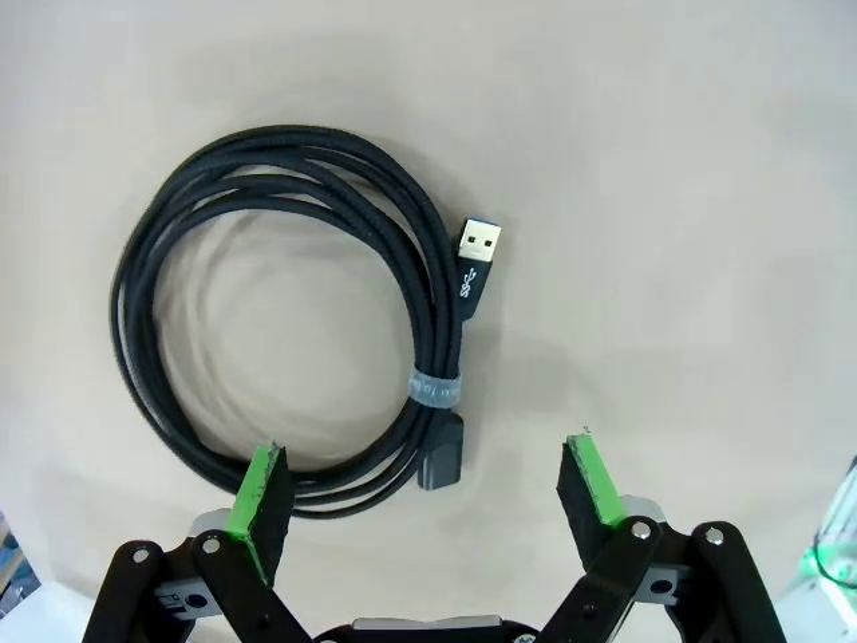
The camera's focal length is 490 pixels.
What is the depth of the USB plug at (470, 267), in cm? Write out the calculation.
Physical size ~ 2.9 cm
Endpoints: (460, 304), (483, 222)
Size in pixels = sqrt((483 - 460)**2 + (304 - 222)**2) = 85 px
Depth = focal length * physical size / size in pixels = 490 * 2.9 / 85 = 16.7 cm
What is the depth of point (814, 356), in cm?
15.9
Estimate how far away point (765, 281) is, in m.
0.153
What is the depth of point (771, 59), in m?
0.124
